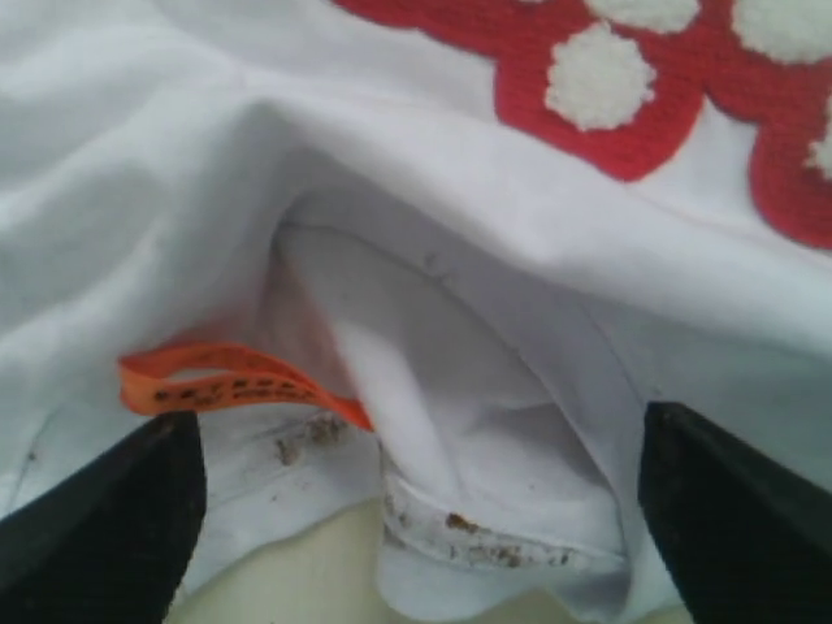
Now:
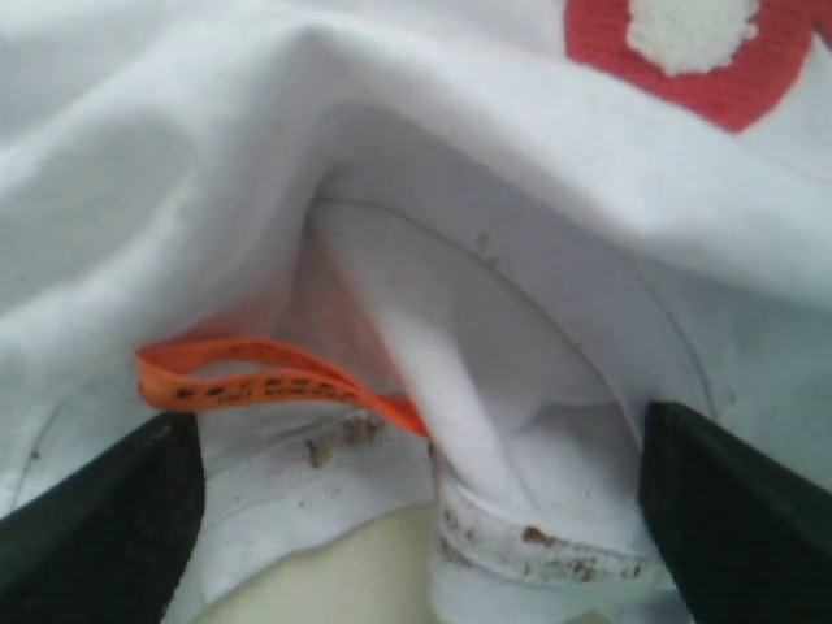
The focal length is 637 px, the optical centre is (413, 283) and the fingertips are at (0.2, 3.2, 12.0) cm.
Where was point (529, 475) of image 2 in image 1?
[466, 469]
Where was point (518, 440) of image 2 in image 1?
[464, 439]
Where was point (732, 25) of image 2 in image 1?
[634, 89]
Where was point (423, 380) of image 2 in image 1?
[369, 382]
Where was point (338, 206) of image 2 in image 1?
[301, 230]
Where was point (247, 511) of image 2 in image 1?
[224, 506]
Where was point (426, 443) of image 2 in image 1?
[376, 440]
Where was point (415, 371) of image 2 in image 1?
[363, 374]
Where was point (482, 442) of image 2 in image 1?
[421, 438]
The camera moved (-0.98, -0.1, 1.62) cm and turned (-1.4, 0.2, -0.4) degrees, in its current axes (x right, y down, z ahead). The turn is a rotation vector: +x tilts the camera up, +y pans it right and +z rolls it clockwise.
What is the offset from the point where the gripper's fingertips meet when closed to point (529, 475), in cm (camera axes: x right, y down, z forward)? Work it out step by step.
In image 1: (466, 469)
Lens distortion: small
Without the rotation = (466, 469) rotated by (1.4, -0.2, 0.4) degrees = (462, 453)
Disparity in x = 462 - 529 = -67 px
Pixels from centre = 462 - 413 = 49 px
Depth = (focal length × move right - pixels from centre × move ahead) / disparity = (637 × (-0.98) - 49 × 1.62) / (-67) = (-624.26 - 79.38) / (-67) = -703.64 / (-67) = 10.5 cm
Right of the camera = (x - centre x) × depth / focal length = (529 - 413) × 10.5 / 637 = 1.9 cm
Down from the camera = (y - centre y) × depth / focal length = (475 - 283) × 10.5 / 637 = 3.2 cm
Offset = (right, down, depth) - fingertips = (1.9, 3.2, 10.5) - (0.2, 3.2, 12.0) = (1.7, 0.0, -1.5) cm
Would the fingertips close on that exact spot? yes
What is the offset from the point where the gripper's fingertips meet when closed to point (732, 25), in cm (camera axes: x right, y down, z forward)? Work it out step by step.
In image 1: (634, 89)
Lens distortion: small
Without the rotation = (634, 89) rotated by (1.4, -0.2, 0.4) degrees = (635, 74)
Disparity in x = 635 - 732 = -97 px
Pixels from centre = 635 - 413 = 222 px
Depth = (focal length × move right - pixels from centre × move ahead) / disparity = (637 × (-0.98) - 222 × 1.62) / (-97) = (-624.26 - 359.64) / (-97) = -983.9 / (-97) = 10.1 cm
Right of the camera = (x - centre x) × depth / focal length = (732 - 413) × 10.1 / 637 = 5.1 cm
Down from the camera = (y - centre y) × depth / focal length = (25 - 283) × 10.1 / 637 = -4.1 cm
Offset = (right, down, depth) - fingertips = (5.1, -4.1, 10.1) - (0.2, 3.2, 12.0) = (4.9, -7.3, -1.9) cm
Would the fingertips close on that exact spot? no
